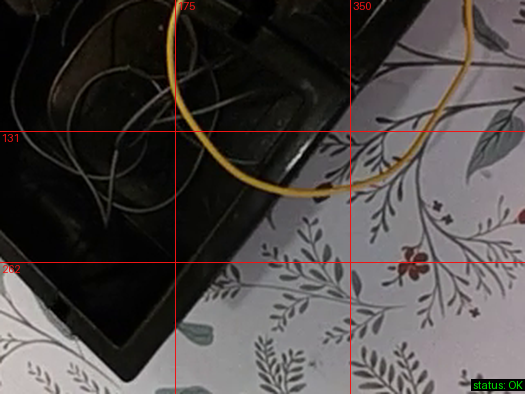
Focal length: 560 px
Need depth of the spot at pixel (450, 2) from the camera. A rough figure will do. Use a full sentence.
From the lens, the spot at pixel (450, 2) is about 0.21 metres away.
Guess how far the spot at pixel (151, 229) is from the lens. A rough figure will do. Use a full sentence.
The distance between the lens and the spot at pixel (151, 229) is 0.25 metres.
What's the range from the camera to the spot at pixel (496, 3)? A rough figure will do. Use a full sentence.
The camera is separated from the spot at pixel (496, 3) by 0.20 metres.
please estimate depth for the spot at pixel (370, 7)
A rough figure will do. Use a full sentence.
The camera sees the spot at pixel (370, 7) at a depth of 0.14 metres.
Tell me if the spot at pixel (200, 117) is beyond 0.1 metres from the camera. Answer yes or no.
Yes
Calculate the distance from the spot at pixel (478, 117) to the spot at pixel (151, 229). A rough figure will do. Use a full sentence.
The spot at pixel (478, 117) and the spot at pixel (151, 229) are 0.15 metres apart.
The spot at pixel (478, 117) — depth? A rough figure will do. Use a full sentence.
By my estimate, the spot at pixel (478, 117) is 0.21 metres from the camera.
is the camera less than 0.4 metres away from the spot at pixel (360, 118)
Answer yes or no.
Yes
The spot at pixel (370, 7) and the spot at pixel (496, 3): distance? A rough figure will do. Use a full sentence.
From the spot at pixel (370, 7) to the spot at pixel (496, 3) it is 0.09 metres.
